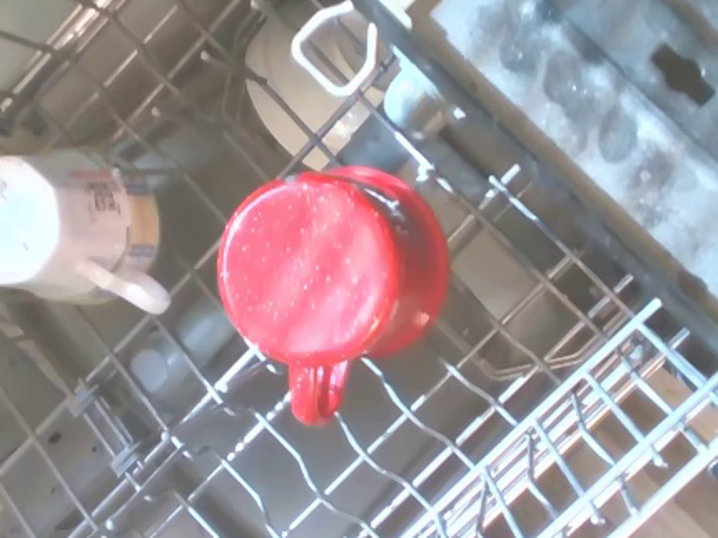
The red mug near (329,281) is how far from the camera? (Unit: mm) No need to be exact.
about 404 mm

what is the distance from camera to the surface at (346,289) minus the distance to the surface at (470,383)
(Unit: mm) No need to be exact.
about -114 mm

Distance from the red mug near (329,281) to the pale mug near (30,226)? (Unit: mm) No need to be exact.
about 149 mm

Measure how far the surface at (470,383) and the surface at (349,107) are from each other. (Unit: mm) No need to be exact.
about 154 mm

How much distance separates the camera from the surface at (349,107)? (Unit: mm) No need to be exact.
about 508 mm

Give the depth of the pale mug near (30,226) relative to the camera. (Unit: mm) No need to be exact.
about 457 mm

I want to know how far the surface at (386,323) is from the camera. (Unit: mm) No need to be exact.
about 407 mm

